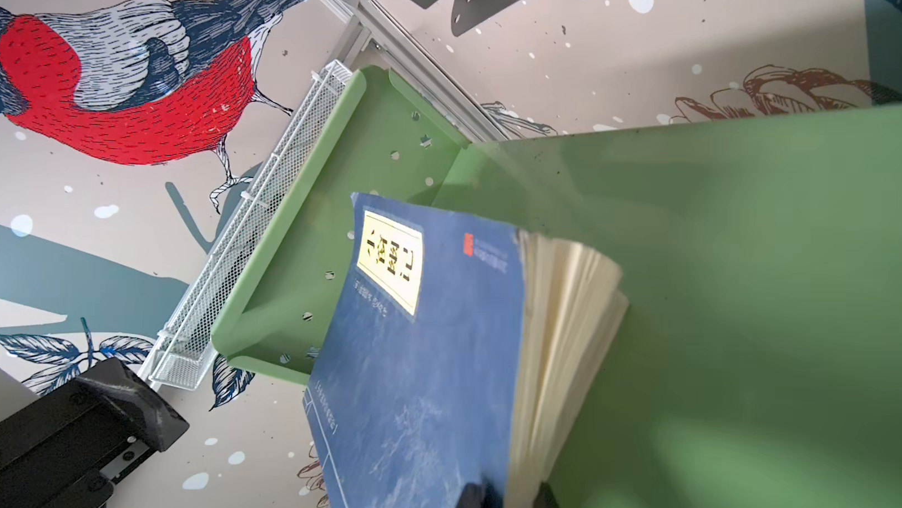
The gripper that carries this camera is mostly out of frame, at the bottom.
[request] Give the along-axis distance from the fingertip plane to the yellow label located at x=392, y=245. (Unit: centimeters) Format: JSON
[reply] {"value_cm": 10.8}
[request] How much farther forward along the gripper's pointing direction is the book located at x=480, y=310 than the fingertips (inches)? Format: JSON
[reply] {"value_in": 1.3}
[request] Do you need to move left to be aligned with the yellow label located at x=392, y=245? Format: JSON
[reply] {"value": true}
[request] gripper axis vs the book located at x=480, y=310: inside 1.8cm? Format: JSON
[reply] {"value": false}
